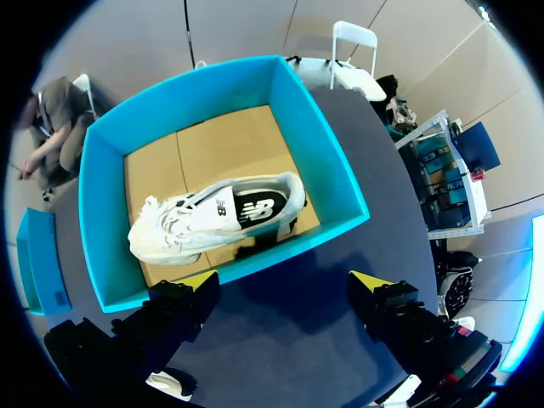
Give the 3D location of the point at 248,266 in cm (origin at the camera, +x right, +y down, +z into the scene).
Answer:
(-3.3, 5.4, 16.0)

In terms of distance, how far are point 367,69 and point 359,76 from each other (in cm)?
97.5

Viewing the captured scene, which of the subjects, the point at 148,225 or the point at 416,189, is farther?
the point at 416,189

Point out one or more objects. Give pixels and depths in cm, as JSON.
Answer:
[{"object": "white shoe", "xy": [213, 218], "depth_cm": 19.5}]

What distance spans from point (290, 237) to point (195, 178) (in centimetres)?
20.2

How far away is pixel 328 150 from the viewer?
0.725 ft

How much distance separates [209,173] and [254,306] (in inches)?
9.92

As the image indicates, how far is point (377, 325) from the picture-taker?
0.214 feet

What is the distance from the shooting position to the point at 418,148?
3.262 ft

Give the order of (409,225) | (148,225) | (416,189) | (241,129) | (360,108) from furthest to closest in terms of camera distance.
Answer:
(416,189)
(360,108)
(409,225)
(241,129)
(148,225)

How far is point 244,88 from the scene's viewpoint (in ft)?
0.907

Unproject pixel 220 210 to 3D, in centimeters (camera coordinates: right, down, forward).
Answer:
(-7.2, 0.2, 19.4)

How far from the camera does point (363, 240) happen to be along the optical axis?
0.343m

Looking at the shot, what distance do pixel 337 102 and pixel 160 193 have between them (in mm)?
472

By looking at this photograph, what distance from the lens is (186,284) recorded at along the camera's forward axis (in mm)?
79

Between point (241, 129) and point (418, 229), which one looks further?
point (418, 229)

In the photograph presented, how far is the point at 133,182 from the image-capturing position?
0.870ft

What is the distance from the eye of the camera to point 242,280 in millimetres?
287
